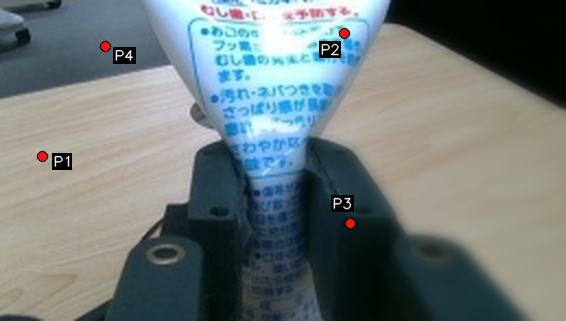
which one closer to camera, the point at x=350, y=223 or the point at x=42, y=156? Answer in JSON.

{"estimate": "point at x=350, y=223"}

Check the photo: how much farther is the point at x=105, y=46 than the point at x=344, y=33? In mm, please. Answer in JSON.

{"estimate_mm": 1596}

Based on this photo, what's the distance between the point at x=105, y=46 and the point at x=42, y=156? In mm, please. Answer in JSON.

{"estimate_mm": 1561}

